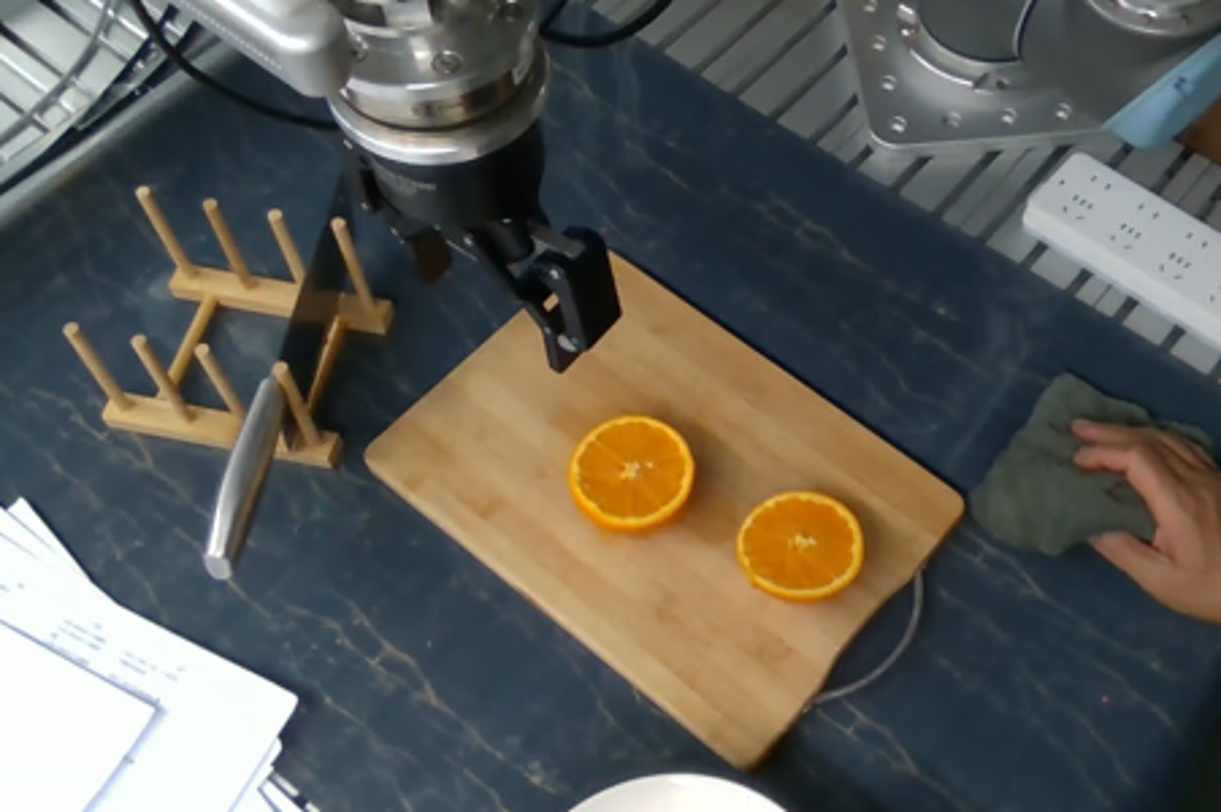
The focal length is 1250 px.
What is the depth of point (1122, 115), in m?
0.891
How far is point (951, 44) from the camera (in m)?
0.990
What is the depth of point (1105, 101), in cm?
89.4
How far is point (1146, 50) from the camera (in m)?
0.843
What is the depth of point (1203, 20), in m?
0.824
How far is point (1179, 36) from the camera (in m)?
0.829
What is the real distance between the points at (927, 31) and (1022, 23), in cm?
10.8
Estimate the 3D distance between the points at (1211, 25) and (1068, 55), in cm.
10.3
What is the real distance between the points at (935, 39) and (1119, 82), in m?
0.180
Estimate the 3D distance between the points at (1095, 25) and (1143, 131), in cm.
8.4
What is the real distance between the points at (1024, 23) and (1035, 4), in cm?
1.6
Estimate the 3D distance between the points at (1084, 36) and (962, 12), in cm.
12.1
